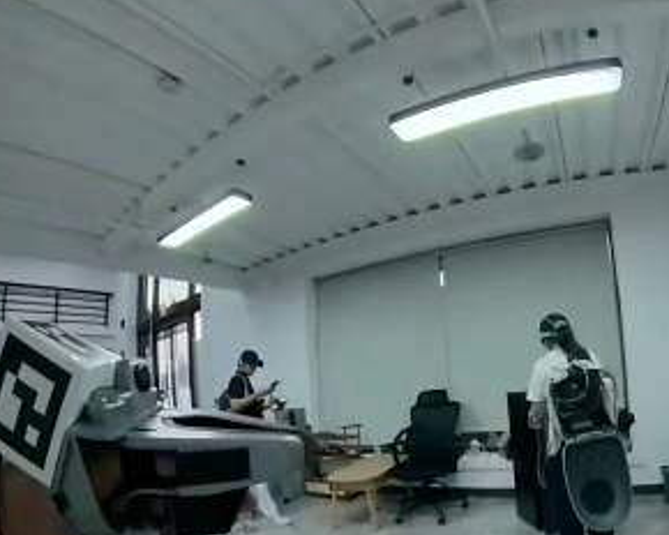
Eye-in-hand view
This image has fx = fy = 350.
Find a backpack and give the pixel.
column 570, row 411
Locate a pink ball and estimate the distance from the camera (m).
No pink ball in view, so I can't say.
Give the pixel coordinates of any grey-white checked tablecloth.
I'd need a view that shows the grey-white checked tablecloth, and this one doesn't.
